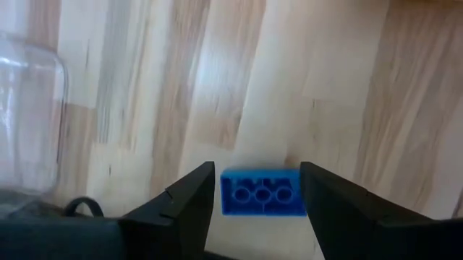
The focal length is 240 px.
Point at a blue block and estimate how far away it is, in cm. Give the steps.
Location: (261, 194)
Edge pixels: (263, 170), (263, 215)
Apparent span = 215 − 170 = 45 px
Real span ≈ 3.5 cm
Distance from the camera = focal length × real span / apparent span = 240 × 3.5 / 45 = 18.7 cm
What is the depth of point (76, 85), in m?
0.204
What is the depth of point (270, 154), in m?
0.192
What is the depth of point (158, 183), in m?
0.208
